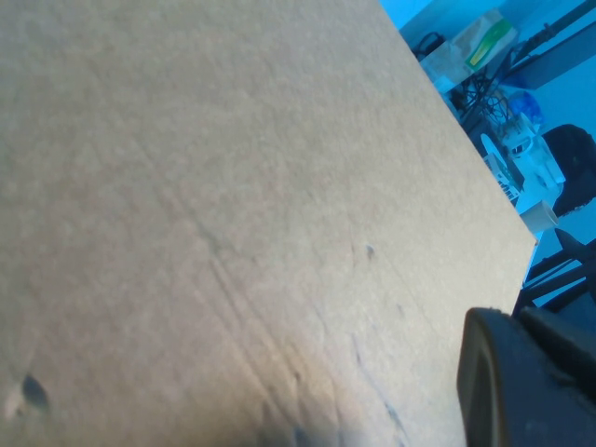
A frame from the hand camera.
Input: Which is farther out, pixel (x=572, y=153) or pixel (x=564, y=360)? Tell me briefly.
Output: Pixel (x=572, y=153), I'd say.
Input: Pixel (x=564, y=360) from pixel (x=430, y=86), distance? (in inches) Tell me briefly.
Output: Around 10.3in.
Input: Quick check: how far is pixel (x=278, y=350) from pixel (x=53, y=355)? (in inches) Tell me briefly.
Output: roughly 2.2in
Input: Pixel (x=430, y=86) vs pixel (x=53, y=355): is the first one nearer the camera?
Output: nope
